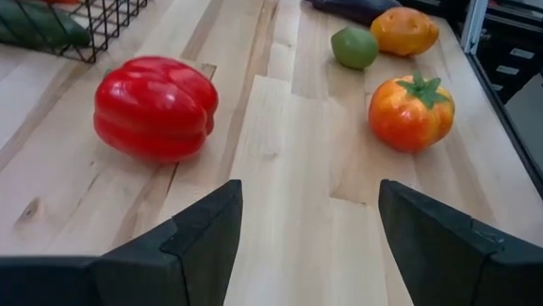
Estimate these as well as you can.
> With a tolerance of 4.2 centimetres, is the gripper pointed at the red pepper near [156, 108]?
No
> In this image, how far are the gripper's fingertips from the orange tomato near [411, 111], in cm? Answer in a sentence.
The Euclidean distance from the gripper fingertips to the orange tomato near [411, 111] is 20.5 centimetres.
> Given the gripper's current pointing direction, how far ahead of the fingertips is the red pepper near [156, 108], in cm? Answer in a sentence.
Along the tool axis, the red pepper near [156, 108] sits beyond the tool tip by 10.5 centimetres.
